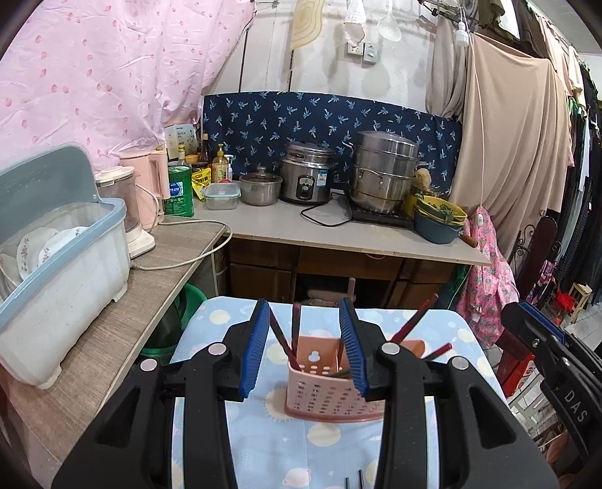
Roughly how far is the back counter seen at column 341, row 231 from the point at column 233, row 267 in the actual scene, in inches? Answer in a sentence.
The point at column 233, row 267 lies at a distance from the back counter seen at column 341, row 231 of about 18.0 in.
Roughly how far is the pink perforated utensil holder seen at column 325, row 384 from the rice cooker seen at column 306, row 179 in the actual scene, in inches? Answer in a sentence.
The rice cooker seen at column 306, row 179 lies at a distance from the pink perforated utensil holder seen at column 325, row 384 of about 33.3 in.
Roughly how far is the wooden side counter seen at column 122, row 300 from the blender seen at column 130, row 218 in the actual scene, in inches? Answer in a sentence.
The blender seen at column 130, row 218 lies at a distance from the wooden side counter seen at column 122, row 300 of about 10.3 in.
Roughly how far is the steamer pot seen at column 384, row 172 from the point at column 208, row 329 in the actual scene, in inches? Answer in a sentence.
The point at column 208, row 329 lies at a distance from the steamer pot seen at column 384, row 172 of about 30.9 in.
